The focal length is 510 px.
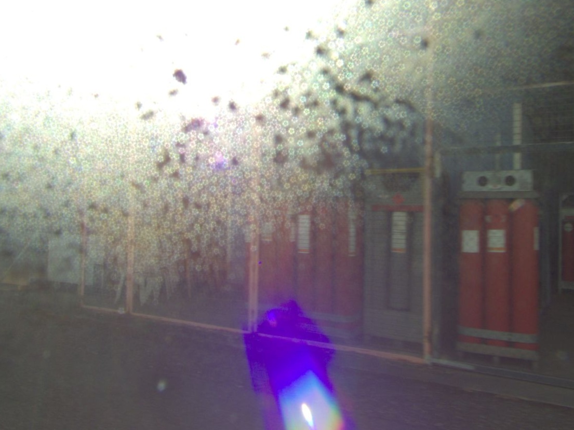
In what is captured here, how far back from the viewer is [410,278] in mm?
5408

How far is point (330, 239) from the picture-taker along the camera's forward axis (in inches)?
227

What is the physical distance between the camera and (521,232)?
5.09m

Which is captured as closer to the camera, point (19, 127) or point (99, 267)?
point (99, 267)

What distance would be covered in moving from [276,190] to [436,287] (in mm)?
2031

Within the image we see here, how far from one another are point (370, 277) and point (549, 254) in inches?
111

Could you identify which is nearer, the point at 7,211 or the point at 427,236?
the point at 427,236

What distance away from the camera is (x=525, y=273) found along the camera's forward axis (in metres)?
5.09

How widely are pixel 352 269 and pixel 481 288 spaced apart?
126 centimetres

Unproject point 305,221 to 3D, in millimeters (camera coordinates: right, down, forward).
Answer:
(201, 71, 5910)

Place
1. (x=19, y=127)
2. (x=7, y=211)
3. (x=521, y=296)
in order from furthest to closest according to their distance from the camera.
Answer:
(x=19, y=127) > (x=7, y=211) > (x=521, y=296)

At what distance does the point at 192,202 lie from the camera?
15978 millimetres

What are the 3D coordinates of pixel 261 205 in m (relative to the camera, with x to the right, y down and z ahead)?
(-0.32, -0.11, 6.03)

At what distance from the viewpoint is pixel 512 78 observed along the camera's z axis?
12500 mm

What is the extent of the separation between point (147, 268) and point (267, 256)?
251 cm

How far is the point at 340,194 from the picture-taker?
5666mm

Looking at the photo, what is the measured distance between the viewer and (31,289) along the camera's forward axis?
28.7 ft

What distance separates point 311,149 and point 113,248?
11.8ft

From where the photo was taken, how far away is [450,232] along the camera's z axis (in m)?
6.24

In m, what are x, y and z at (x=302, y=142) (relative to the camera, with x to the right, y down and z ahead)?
(0.22, -1.06, 7.73)

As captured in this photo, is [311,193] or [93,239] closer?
[311,193]

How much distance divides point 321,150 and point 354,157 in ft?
1.71

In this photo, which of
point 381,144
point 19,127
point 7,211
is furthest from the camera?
point 19,127
